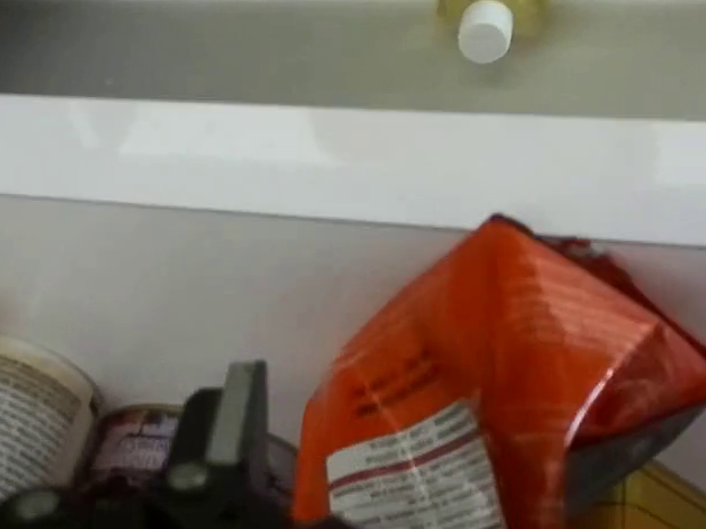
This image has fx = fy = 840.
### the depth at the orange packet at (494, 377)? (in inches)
6.8 in.

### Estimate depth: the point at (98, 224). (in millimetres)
221 mm.

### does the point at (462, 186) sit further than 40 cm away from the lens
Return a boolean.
False

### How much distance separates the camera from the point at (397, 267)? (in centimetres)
20.5 cm.

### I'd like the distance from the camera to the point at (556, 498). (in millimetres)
158 mm.

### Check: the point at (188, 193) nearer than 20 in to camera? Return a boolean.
True

